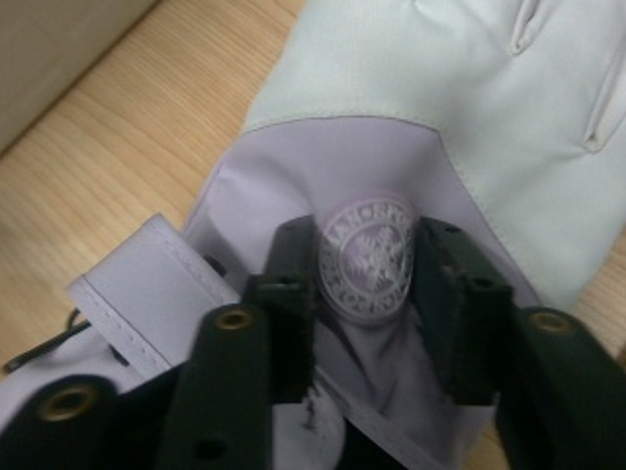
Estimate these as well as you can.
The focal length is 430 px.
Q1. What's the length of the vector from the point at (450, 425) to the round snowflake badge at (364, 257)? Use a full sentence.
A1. In the real scene, the point at (450, 425) and the round snowflake badge at (364, 257) are separated by 44 millimetres, point to point.

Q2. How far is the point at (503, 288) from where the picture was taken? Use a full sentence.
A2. The estimated depth of the point at (503, 288) from the camera is 74 millimetres.

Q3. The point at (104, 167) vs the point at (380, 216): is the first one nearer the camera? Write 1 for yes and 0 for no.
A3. 0

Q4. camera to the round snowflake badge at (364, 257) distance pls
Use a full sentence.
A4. In this image, the depth of the round snowflake badge at (364, 257) is roughly 99 millimetres.

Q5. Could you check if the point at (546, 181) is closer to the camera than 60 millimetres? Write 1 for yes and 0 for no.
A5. 0

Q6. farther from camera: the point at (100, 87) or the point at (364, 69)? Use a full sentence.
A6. Of the pair the point at (100, 87) and the point at (364, 69), the one farther out is the point at (100, 87).

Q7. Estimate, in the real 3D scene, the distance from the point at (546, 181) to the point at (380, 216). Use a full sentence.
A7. The direct distance between the point at (546, 181) and the point at (380, 216) works out to 55 millimetres.

